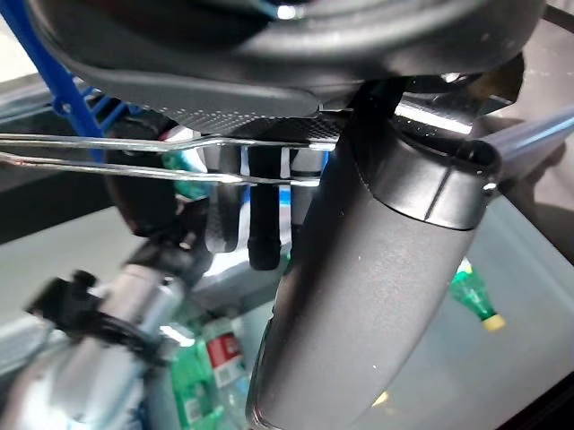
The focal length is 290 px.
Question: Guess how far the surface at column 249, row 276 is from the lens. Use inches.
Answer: Roughly 18.8 in.

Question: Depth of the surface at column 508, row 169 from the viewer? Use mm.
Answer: Roughly 597 mm.

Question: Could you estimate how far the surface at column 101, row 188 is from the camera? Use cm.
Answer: Roughly 65.8 cm.

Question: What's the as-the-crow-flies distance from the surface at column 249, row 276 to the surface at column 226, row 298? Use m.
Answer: Roughly 0.084 m.

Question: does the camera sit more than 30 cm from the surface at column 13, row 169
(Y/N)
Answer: Y.

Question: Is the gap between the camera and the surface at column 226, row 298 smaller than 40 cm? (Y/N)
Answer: N.

